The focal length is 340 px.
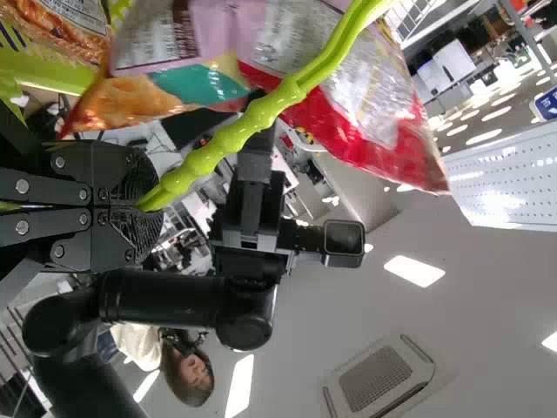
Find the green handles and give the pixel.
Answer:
(252, 117)

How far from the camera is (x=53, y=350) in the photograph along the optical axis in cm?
41.6

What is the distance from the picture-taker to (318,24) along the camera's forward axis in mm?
161

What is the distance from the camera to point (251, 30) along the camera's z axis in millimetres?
161

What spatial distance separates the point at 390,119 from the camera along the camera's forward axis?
0.647 ft

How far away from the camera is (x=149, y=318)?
41.9 cm

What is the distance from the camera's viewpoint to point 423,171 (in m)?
0.195

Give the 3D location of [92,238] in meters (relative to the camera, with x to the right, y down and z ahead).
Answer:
(-0.079, 0.014, 0.144)

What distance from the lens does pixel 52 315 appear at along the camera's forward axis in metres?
0.424

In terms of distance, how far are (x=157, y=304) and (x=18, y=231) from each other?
13.39 inches

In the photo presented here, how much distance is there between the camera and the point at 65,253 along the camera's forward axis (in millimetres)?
134

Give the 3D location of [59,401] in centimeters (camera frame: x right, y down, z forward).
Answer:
(-27.5, 24.7, 42.6)
